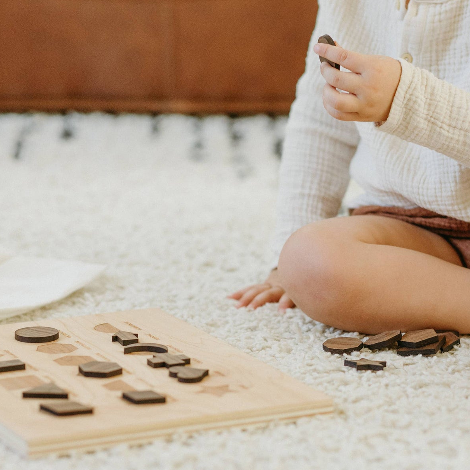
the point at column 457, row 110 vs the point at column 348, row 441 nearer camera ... The point at column 348, row 441
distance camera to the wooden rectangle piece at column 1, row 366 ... 1.07 m
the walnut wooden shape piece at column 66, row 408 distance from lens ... 0.98 m
